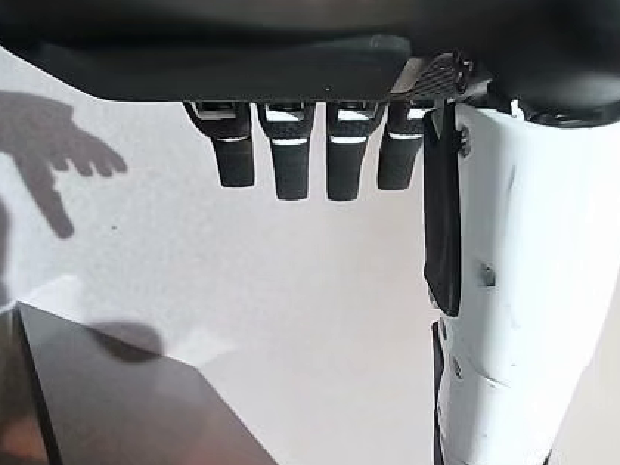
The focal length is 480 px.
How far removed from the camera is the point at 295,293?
837mm

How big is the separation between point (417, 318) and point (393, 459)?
30.5 centimetres

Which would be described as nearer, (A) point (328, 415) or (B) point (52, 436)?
(B) point (52, 436)

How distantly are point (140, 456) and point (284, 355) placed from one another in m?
0.464

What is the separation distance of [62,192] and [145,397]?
0.892ft

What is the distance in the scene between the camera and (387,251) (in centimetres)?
97.5

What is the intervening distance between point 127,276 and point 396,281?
0.546 metres

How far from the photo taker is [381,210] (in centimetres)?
95.7

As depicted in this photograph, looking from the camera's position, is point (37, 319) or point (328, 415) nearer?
point (37, 319)

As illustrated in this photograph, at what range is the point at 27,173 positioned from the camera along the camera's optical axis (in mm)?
571

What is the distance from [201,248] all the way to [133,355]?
176mm

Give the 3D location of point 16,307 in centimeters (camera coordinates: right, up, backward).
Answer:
(-33.2, -8.5, -55.9)

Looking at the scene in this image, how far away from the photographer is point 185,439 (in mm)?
456

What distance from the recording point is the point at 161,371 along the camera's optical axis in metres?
0.616

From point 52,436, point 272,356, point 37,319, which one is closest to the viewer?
point 52,436

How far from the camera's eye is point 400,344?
40.22 inches

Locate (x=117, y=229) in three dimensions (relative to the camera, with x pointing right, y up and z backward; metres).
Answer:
(-0.252, 0.004, -0.640)

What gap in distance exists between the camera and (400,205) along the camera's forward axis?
3.254 feet

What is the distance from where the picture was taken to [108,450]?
0.357 m

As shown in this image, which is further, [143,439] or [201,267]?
[201,267]

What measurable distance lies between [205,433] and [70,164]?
358 millimetres

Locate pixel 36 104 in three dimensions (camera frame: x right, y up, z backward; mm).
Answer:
(-319, 150, -571)

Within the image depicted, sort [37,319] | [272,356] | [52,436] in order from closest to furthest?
1. [52,436]
2. [37,319]
3. [272,356]
